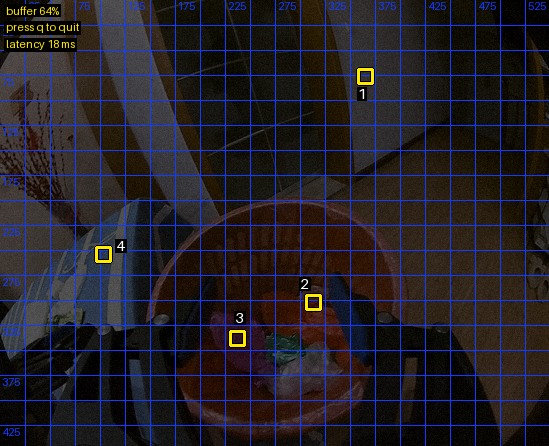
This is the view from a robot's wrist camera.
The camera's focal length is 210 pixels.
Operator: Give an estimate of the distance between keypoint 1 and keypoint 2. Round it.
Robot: about 158 centimeters
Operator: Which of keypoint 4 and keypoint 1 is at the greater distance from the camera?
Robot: keypoint 1
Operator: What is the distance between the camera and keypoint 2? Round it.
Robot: about 34 centimeters
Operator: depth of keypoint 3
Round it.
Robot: about 29 centimeters
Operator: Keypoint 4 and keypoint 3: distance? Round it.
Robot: about 30 centimeters
